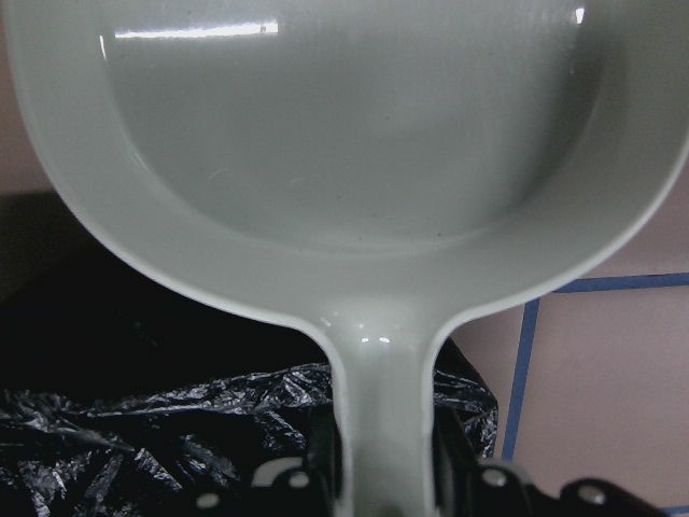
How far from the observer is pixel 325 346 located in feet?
0.505

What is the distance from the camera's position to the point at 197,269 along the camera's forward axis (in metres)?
0.166

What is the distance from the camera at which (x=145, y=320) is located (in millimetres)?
273

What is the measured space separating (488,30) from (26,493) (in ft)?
1.068

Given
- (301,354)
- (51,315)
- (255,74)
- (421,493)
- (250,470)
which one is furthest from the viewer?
(51,315)

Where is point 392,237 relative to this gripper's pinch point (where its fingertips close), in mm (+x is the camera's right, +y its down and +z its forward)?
(7, -66, 48)

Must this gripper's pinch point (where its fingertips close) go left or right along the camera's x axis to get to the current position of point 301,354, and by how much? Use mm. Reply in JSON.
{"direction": "left", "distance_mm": 33}

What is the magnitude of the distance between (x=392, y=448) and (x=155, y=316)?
0.577ft

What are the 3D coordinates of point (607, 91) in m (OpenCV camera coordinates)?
(0.099, -0.064, 0.190)

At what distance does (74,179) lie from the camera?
157 mm

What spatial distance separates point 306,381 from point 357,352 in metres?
0.084

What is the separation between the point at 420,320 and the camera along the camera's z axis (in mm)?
153

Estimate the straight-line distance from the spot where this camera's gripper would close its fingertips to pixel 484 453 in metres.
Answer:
0.118

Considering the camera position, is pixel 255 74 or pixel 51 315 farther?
pixel 51 315

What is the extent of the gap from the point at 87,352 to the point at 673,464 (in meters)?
0.462

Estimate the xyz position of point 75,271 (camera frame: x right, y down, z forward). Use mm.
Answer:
(-169, 8, 312)

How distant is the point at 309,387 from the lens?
0.231m

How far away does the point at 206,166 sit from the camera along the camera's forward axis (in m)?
0.203

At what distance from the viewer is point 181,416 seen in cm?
24.2

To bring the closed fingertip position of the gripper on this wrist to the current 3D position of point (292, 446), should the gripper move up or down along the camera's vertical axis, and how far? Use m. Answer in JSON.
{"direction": "down", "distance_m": 0.038}

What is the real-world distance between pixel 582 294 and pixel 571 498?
0.889 feet

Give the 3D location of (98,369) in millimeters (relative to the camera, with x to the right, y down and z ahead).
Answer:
(-124, 56, 250)

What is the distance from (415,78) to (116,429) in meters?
0.211

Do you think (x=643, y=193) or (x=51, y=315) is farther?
(x=51, y=315)

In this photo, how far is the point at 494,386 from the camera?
0.374 metres

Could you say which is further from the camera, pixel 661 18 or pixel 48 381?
pixel 48 381

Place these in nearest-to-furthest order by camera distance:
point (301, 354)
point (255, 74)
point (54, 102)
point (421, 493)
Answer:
point (421, 493)
point (54, 102)
point (255, 74)
point (301, 354)
